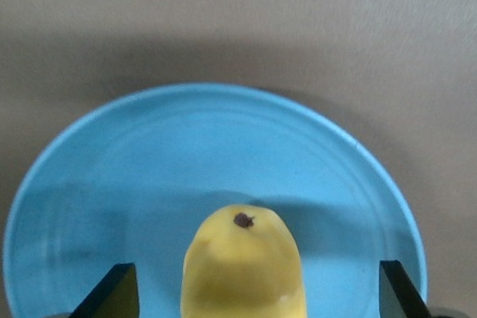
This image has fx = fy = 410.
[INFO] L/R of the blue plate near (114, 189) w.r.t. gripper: left
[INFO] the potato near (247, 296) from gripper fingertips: 2.0 cm
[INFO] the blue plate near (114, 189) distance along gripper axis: 3.6 cm
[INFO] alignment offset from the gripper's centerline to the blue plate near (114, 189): 7.1 cm to the left, then 2.6 cm up
